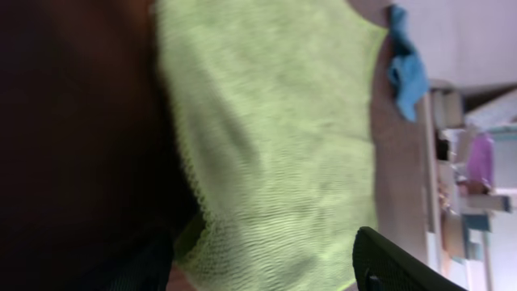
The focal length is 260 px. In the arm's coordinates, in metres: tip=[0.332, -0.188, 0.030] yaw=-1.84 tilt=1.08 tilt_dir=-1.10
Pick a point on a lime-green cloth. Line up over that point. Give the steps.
Lime-green cloth: at (268, 61)
Where the gripper would land: (200, 230)
Error right in the picture ≈ 0.048 m
Error up in the picture ≈ 0.100 m
Picture right, in the arm's axes = (cos(yaw), sin(yaw)) = (cos(-1.84), sin(-1.84)) = (-0.266, -0.964)
Picture up, in the arm's axes = (-sin(yaw), cos(yaw)) = (0.964, -0.266)
Move = error right × picture right + error up × picture up = 0.048 × (-0.266, -0.964) + 0.100 × (0.964, -0.266) = (0.084, -0.073) m
New position = tip + move = (0.332, -0.188) + (0.084, -0.073) = (0.416, -0.261) m
Distance to move = √(0.084² + (-0.073)²) = 0.111 m
Lined up to begin with (within 0.02 m)? 0.111 ≥ 0.02, so no
